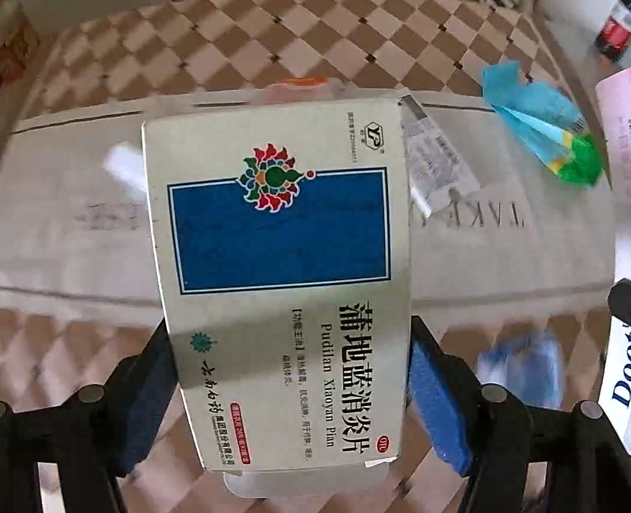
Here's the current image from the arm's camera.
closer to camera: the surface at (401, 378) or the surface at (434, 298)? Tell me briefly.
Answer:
It looks like the surface at (401, 378) is nearer.
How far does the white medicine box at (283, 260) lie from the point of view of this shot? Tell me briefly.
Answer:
I'd estimate 9.1 cm.
